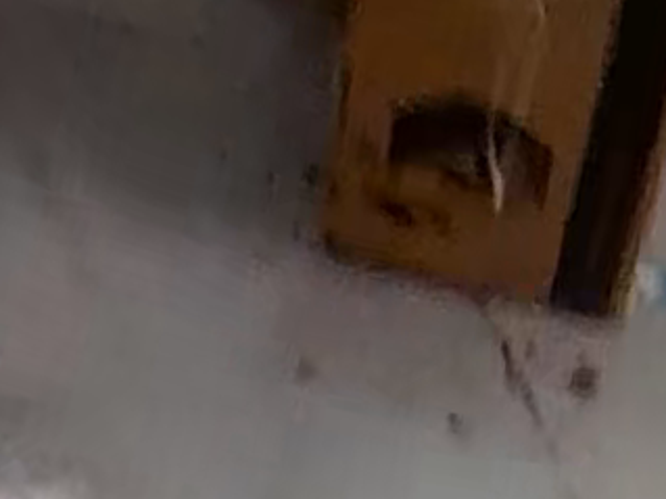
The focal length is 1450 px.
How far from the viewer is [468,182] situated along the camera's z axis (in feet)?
6.162

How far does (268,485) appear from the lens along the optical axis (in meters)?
1.629

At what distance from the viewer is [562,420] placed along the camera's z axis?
1.775m

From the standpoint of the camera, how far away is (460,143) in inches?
72.79

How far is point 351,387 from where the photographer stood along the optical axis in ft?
5.946

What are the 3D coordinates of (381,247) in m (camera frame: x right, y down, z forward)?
(0.068, -0.003, 2.006)

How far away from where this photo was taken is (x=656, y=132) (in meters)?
1.768

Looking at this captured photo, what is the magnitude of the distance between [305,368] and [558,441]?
32.7cm

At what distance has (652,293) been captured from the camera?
6.395ft

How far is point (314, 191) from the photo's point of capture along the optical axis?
2.056 m

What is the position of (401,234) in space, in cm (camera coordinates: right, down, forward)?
(9.5, -2.0, 197.7)

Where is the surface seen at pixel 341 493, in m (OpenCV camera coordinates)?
(0.010, 0.273, 1.621)

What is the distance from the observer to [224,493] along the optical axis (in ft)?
5.318
